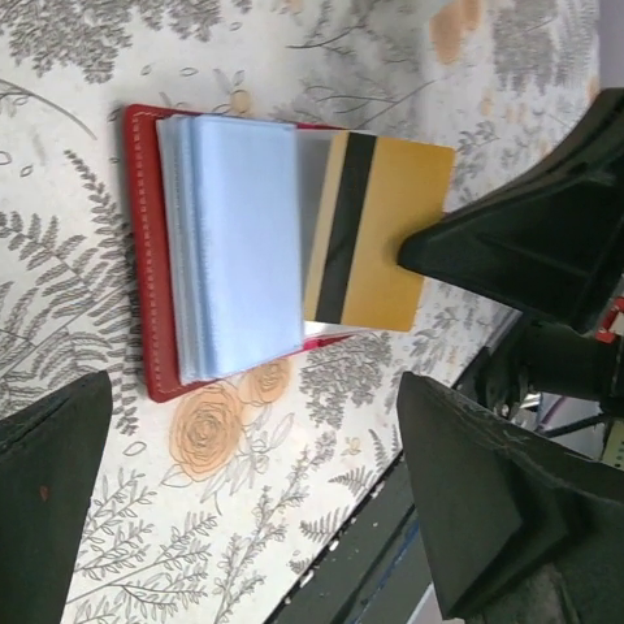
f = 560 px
The TCP must translate sideways to align with the dark red card holder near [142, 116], by 1.5in to the left.
Projected onto the approach axis, the distance from the fingertips to the dark red card holder comes to 3.6in.
